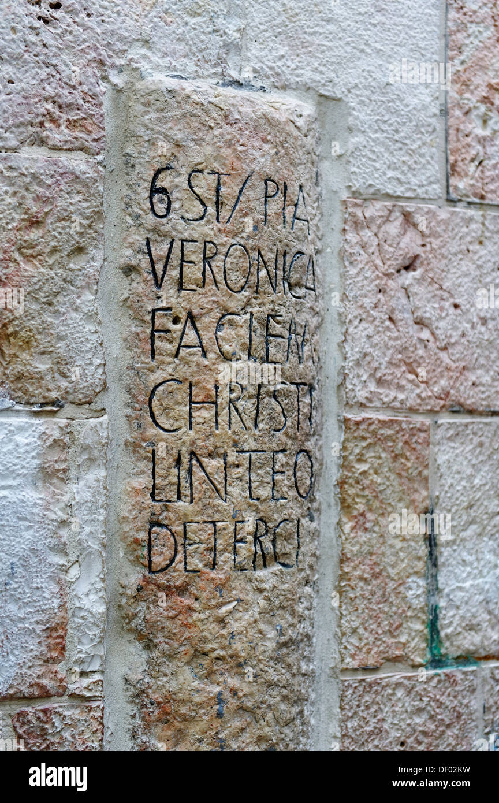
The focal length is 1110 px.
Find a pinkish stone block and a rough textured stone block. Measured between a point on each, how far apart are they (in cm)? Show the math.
Pinkish stone block: at (381, 550), depth ≈ 137.8 cm
Rough textured stone block: at (205, 452), depth ≈ 126.7 cm
Gap in the image plane ≈ 24.8 cm
Depth gap = 137.8 - 126.7 = 11.1 cm
Straight-line distance = sqrt(gap in the image plane^2 + depth gap^2) = sqrt(24.8^2 + 11.1^2) = 27.2 cm
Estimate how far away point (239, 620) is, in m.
1.272
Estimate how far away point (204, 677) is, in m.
1.257
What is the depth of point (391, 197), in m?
1.411
